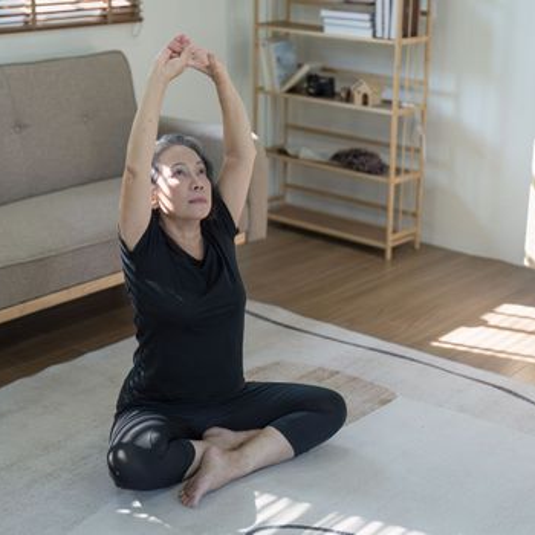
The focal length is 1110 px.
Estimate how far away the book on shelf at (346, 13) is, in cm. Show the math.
Opposite edges: (319, 11), (374, 12)
True span ~ 21.6 cm
Apparent span = sqrt((374 - 319)**2 + (12 - 11)**2) = 55 px
Depth = focal length * true span / apparent span = 1110 * 21.6 / 55 = 435.9 cm
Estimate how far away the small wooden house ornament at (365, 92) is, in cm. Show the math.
Opposite edges: (350, 92), (381, 92)
True span ~ 12.6 cm
Apparent span = 381 - 350 = 31 px
Depth = focal length * true span / apparent span = 1110 * 12.6 / 31 = 451.2 cm
